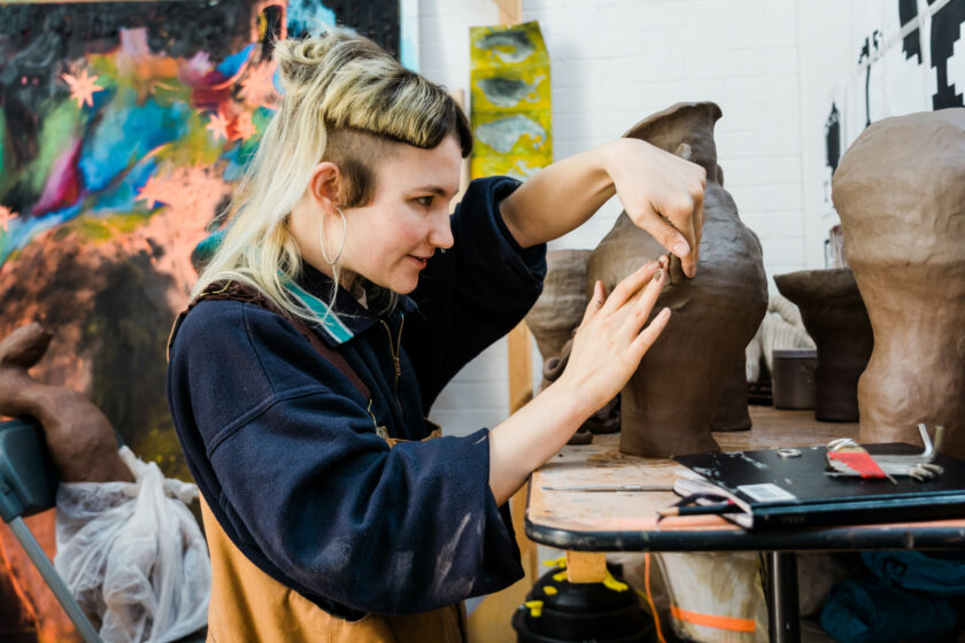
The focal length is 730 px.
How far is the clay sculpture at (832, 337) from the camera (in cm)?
146.8
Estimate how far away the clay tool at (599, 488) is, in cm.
87.5
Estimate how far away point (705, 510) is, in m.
0.722
